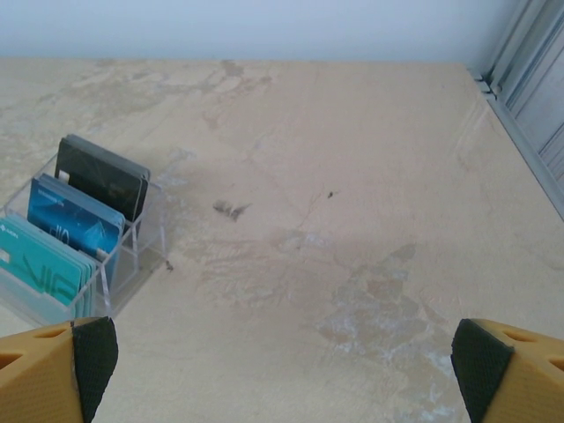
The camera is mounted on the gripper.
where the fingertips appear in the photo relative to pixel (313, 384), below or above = above
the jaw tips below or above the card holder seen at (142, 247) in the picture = below
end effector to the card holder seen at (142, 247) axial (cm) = 15.5
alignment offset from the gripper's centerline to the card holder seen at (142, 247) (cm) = left by 10.8 and down by 7.3
